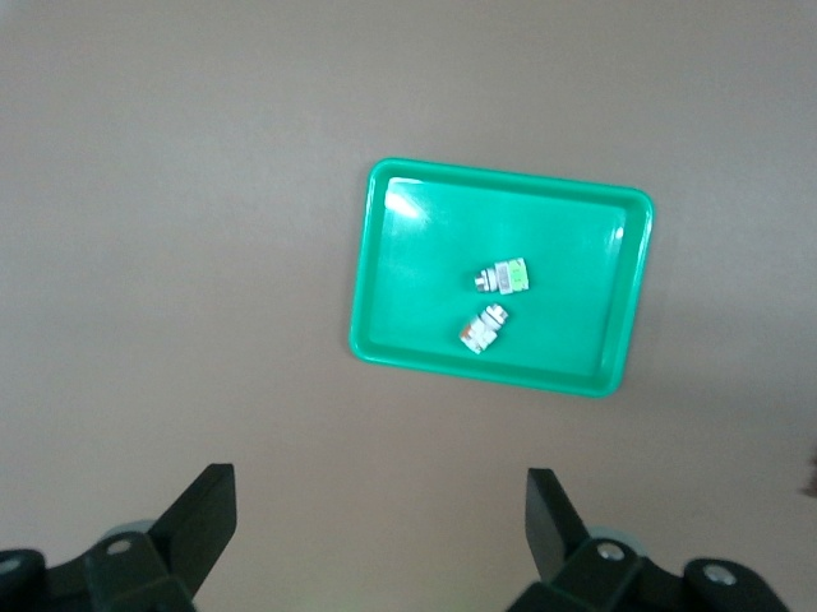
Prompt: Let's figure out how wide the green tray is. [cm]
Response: 33.7 cm

